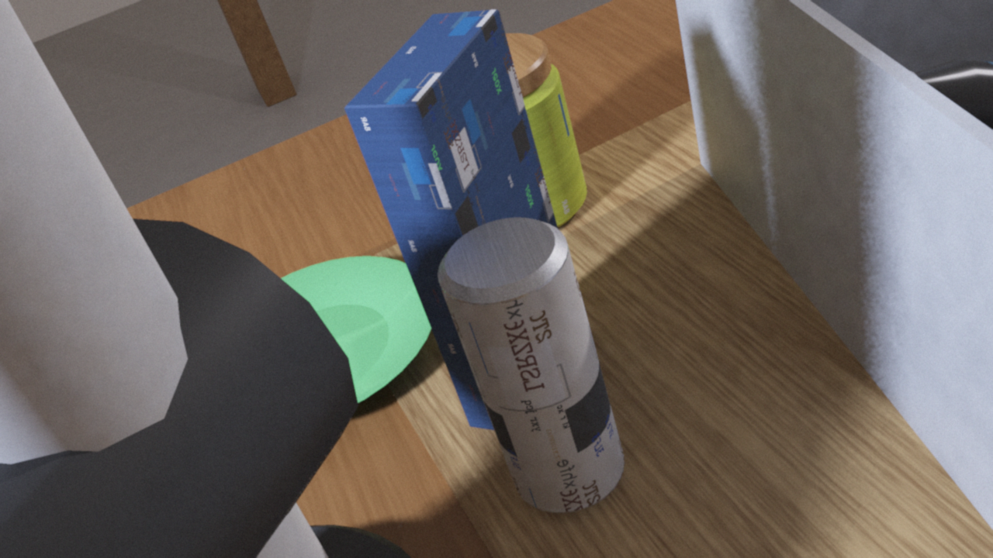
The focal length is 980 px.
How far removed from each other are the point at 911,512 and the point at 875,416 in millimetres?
54

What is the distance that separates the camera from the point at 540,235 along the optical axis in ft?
1.268

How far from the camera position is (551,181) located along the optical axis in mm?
599

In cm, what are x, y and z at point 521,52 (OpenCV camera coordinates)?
(1.5, -13.5, 58.2)

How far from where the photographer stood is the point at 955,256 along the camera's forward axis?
1.121 feet

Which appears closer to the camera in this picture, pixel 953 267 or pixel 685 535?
pixel 953 267

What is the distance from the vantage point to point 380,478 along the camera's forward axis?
49.6 centimetres

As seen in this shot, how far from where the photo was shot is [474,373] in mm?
409

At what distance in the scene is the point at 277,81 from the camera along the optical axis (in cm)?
311.3

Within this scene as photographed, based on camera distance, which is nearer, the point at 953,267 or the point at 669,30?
the point at 953,267

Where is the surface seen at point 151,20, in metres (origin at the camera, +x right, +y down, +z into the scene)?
(-1.476, -1.107, 4.191)

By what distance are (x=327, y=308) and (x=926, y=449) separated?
353mm

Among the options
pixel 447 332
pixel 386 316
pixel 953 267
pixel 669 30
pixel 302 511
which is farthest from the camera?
pixel 669 30

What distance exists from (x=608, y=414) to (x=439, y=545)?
102 mm

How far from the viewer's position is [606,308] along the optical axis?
551mm

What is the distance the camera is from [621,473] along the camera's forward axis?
0.448 meters

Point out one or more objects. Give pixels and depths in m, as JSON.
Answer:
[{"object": "can", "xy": [534, 361], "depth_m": 0.385}]

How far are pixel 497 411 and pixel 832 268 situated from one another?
179 millimetres
